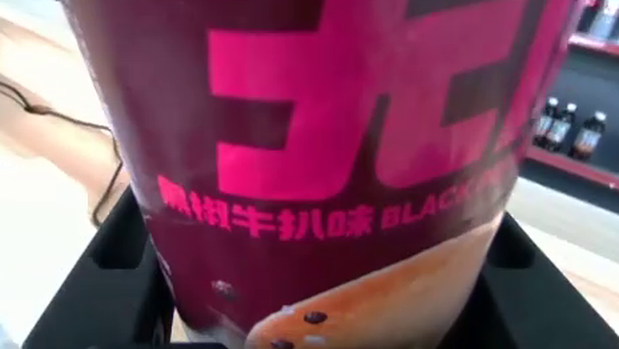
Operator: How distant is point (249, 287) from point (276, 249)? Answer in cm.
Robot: The 3D distance between point (276, 249) and point (249, 287) comes to 0.9 cm.
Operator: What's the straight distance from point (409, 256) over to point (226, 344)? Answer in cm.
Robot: A straight line from point (409, 256) to point (226, 344) would be 3.5 cm long.
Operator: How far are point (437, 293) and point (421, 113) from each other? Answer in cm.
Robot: Taking depth into account, point (437, 293) and point (421, 113) are 3.4 cm apart.
